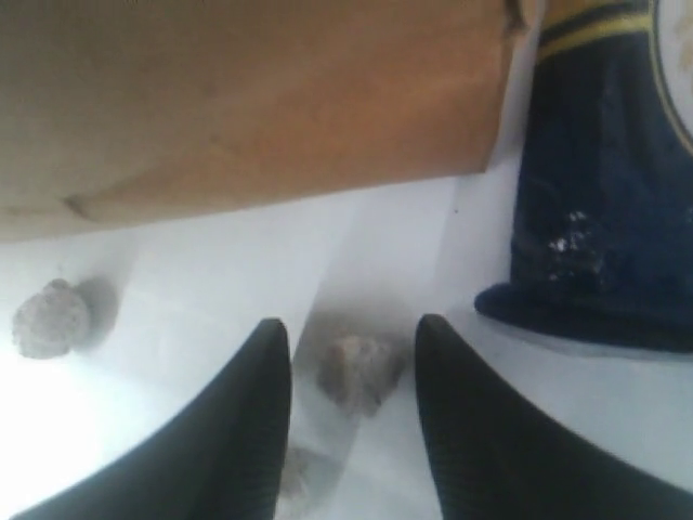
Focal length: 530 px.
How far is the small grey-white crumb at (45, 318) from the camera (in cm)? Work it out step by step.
Actual size: about 1.6 cm
Edge pixels: (30, 298), (69, 349)
Size in pixels = sqrt((69 - 30)^2 + (349 - 298)^2) = 64 px
Depth = focal length * actual size / size in pixels = 530 * 1.6 / 64 = 13.2 cm
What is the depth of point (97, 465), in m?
0.136
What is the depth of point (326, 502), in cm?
12.7
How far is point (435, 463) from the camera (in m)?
0.115
